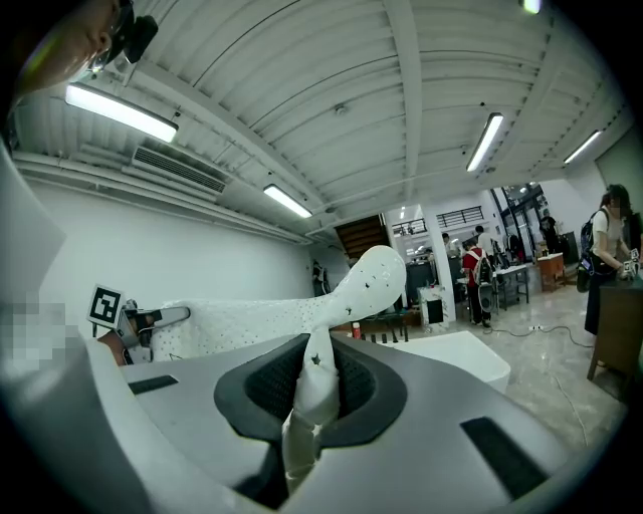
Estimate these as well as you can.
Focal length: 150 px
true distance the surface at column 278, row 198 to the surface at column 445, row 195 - 3.39 m
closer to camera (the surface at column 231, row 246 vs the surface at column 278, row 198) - the surface at column 278, row 198
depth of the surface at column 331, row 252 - 5.13 m
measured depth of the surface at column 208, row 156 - 1.38 m
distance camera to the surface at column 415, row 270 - 2.95 m
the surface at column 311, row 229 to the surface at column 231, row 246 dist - 2.10 m
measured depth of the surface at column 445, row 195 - 2.61 m
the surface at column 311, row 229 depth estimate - 4.04 m
